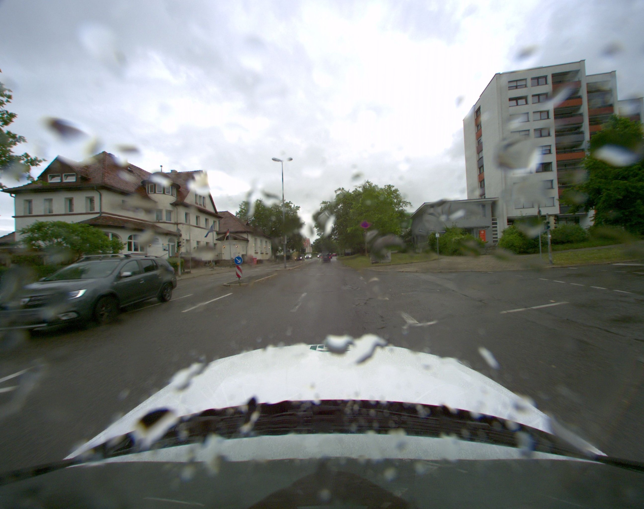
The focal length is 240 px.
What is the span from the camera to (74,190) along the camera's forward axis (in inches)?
889

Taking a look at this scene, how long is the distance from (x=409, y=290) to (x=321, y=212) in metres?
34.8

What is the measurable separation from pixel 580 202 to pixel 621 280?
15795 mm

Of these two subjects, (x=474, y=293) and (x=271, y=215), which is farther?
(x=271, y=215)

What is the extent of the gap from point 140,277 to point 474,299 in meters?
9.73

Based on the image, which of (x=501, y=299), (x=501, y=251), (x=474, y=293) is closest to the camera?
(x=501, y=299)

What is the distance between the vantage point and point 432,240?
34.9 metres

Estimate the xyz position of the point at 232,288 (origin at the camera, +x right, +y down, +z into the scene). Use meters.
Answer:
(-4.59, 1.70, 11.82)

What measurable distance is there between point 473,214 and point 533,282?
33613mm

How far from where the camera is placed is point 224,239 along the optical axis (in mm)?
32331

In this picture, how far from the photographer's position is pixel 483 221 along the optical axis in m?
38.8

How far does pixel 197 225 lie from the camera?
110 ft

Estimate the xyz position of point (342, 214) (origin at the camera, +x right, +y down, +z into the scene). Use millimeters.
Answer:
(3002, -6854, 43619)

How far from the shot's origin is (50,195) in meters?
22.9

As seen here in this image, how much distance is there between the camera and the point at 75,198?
22.7 meters

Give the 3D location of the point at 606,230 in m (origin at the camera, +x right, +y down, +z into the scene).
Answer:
(33.53, -2.69, 28.82)

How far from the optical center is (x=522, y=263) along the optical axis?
55.9ft

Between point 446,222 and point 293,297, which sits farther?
point 446,222

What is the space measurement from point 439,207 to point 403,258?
17696mm

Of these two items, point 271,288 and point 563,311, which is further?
point 271,288

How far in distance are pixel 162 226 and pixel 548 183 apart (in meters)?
54.0

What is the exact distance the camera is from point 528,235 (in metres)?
23.8

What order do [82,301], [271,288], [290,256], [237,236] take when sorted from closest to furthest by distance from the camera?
[82,301] < [271,288] < [237,236] < [290,256]
